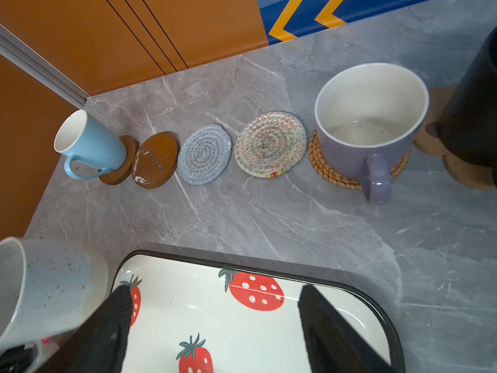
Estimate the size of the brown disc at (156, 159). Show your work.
Real size ≈ 11.0 cm
Edge pixels: (147, 188), (165, 132)
Size in the image = √((165 − 147)² + (188 − 132)²) = 59 px
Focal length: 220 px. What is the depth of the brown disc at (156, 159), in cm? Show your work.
Distance = focal length × real size ÷ size in the image = 220 × 11.0 ÷ 59 = 41.0 cm
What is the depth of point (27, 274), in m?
0.190
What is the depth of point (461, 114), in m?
0.199
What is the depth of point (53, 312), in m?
0.202
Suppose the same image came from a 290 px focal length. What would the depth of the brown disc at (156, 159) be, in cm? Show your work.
Distance = focal length × real size ÷ size in the image = 290 × 11.0 ÷ 59 = 54.1 cm
